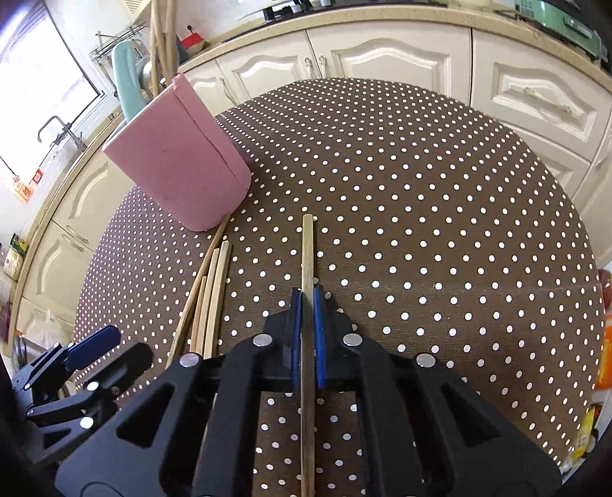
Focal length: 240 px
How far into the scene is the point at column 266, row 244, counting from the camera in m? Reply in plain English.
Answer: In this image, the depth of the point at column 266, row 244 is roughly 0.157 m.
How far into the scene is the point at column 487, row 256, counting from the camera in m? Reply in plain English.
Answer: In this image, the depth of the point at column 487, row 256 is roughly 0.105 m.
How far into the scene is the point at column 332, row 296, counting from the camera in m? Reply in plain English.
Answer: In this image, the depth of the point at column 332, row 296 is roughly 0.124 m.
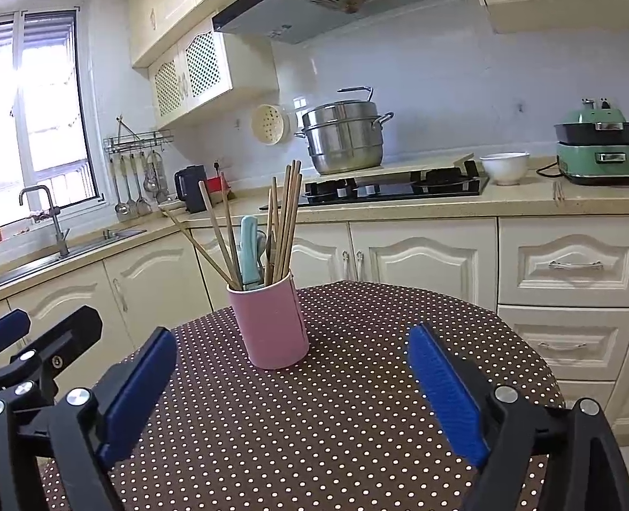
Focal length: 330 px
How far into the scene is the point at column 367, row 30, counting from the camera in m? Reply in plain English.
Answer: In this image, the depth of the point at column 367, row 30 is roughly 1.174 m.
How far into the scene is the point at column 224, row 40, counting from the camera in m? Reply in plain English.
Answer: In this image, the depth of the point at column 224, row 40 is roughly 1.250 m.
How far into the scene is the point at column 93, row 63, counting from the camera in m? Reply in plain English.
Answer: In this image, the depth of the point at column 93, row 63 is roughly 1.368 m.
